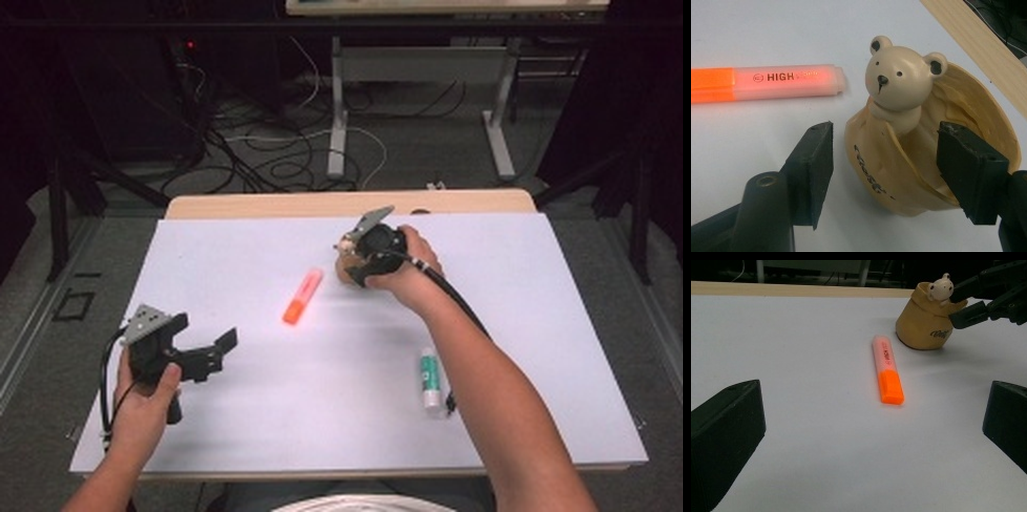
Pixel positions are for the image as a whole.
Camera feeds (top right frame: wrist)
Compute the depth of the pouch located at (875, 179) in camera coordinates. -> 128 millimetres.
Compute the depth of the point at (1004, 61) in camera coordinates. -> 282 millimetres.
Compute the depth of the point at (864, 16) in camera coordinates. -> 235 millimetres.
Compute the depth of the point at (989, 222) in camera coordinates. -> 71 millimetres.
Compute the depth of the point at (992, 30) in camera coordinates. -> 1313 millimetres.
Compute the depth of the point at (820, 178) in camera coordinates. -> 78 millimetres.
